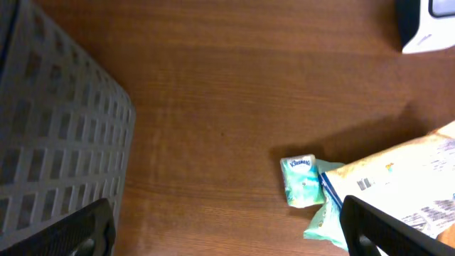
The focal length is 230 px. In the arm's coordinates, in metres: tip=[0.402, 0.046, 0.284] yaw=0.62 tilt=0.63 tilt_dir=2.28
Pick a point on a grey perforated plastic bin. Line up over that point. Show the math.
Grey perforated plastic bin: pixel (68, 113)
Going straight down, the gripper lands at: (238, 178)
Offset right in the picture ~ -0.163 m
Offset up in the picture ~ 0.068 m
Picture right, in the arm's axes = (cos(yaw), sin(yaw)) = (cos(0.62), sin(0.62)) = (0.814, 0.581)
Picture up, in the arm's axes = (-sin(yaw), cos(yaw)) = (-0.581, 0.814)
Move = offset right * picture right + offset up * picture up = -0.163 * (0.814, 0.581) + 0.068 * (-0.581, 0.814) = (-0.172, -0.039) m
Target = tip + move = (0.402, 0.046) + (-0.172, -0.039) = (0.230, 0.007) m
Length of the move = sqrt((-0.172)**2 + (-0.039)**2) = 0.176 m
Lined up before the move (within 0.02 m)? 0.176 >= 0.02, so no
